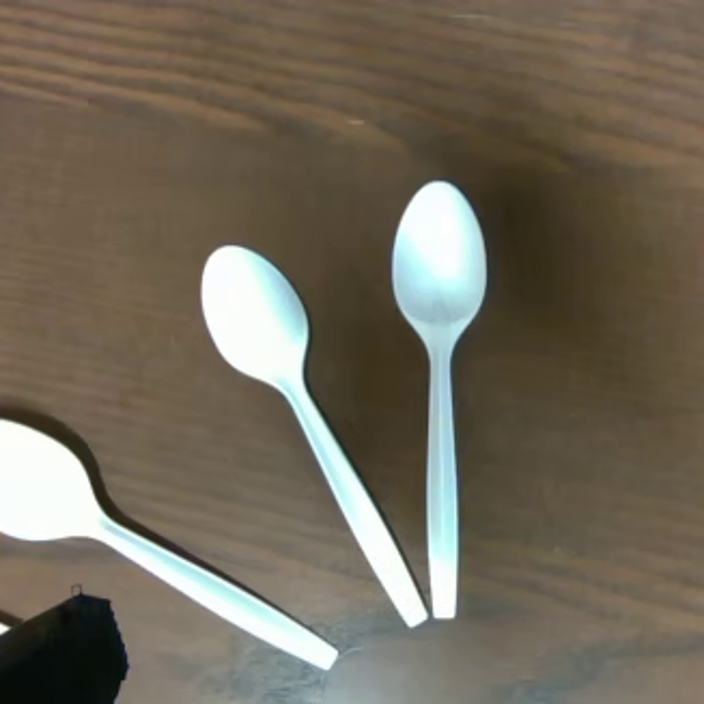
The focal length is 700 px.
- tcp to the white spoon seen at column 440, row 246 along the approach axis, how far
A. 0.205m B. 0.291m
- A
